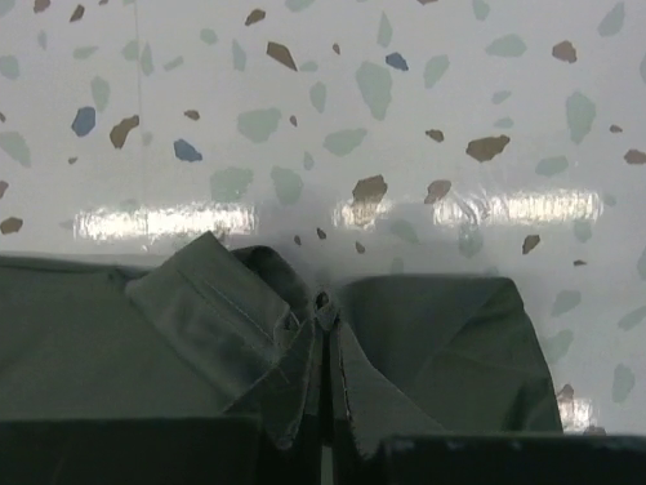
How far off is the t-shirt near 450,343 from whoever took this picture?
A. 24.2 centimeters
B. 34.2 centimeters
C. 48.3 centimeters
A

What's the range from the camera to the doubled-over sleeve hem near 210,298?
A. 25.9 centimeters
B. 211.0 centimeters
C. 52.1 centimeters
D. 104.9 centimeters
A

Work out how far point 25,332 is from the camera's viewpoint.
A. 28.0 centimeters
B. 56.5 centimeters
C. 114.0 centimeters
A

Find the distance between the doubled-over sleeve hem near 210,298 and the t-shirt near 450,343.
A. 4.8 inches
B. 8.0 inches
A

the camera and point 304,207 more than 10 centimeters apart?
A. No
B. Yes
B

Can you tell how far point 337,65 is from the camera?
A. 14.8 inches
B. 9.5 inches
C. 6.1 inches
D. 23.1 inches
B

